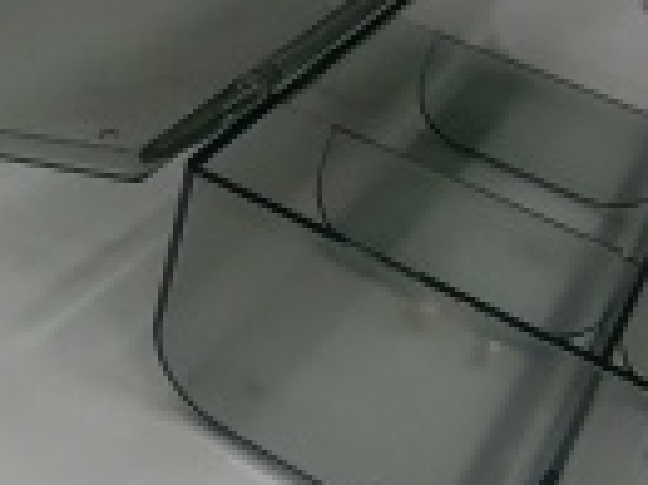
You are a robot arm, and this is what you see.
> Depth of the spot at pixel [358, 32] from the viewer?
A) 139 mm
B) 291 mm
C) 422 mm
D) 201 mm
D
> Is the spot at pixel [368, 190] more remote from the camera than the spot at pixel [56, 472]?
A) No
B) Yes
B
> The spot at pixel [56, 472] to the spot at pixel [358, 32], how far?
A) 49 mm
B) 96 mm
B
